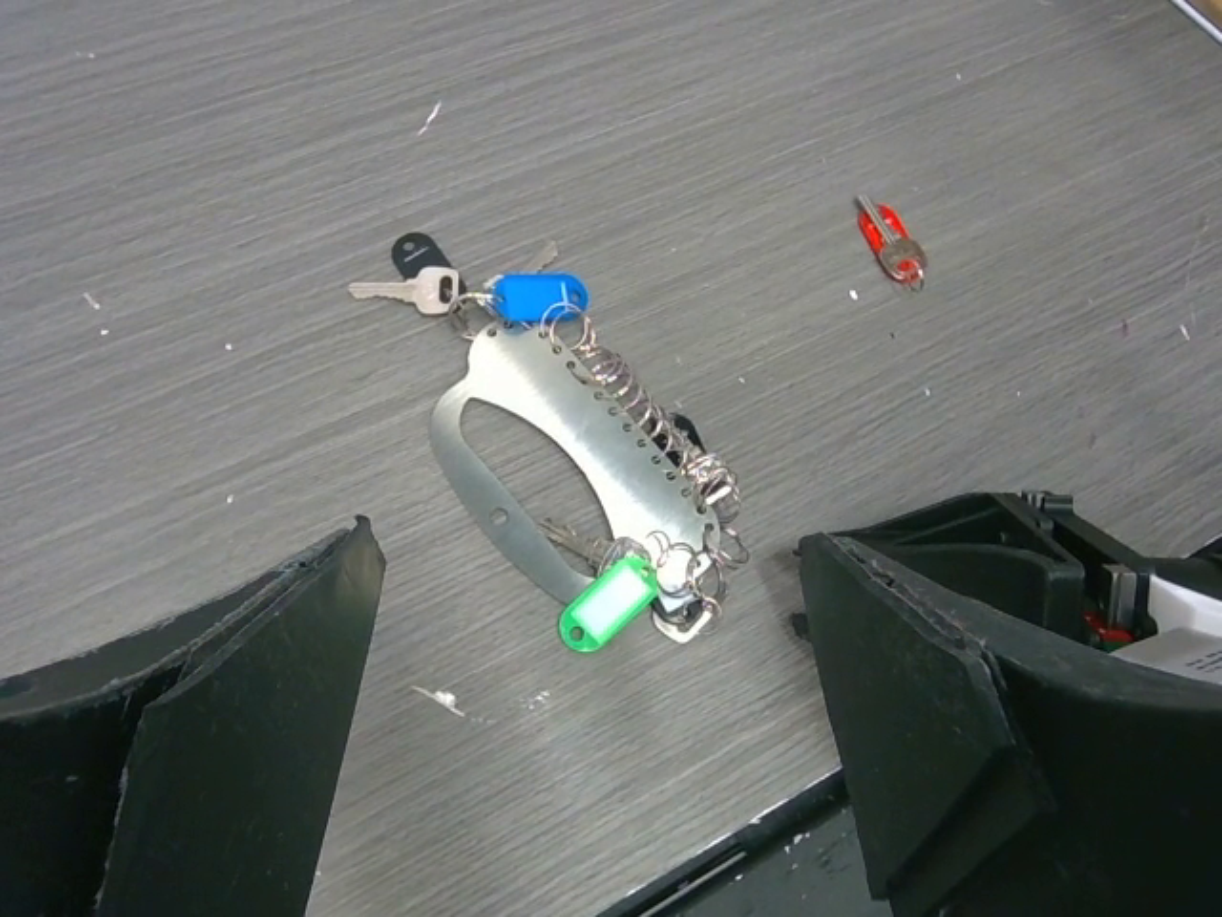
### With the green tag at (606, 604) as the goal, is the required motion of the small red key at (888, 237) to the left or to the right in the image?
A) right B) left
B

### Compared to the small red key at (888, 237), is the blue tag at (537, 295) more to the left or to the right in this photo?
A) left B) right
A

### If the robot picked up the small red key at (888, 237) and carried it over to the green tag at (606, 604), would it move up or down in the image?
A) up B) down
B

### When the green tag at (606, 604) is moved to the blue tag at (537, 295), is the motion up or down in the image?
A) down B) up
B

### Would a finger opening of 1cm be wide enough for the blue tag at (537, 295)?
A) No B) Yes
A

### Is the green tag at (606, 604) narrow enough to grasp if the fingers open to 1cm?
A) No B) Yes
A

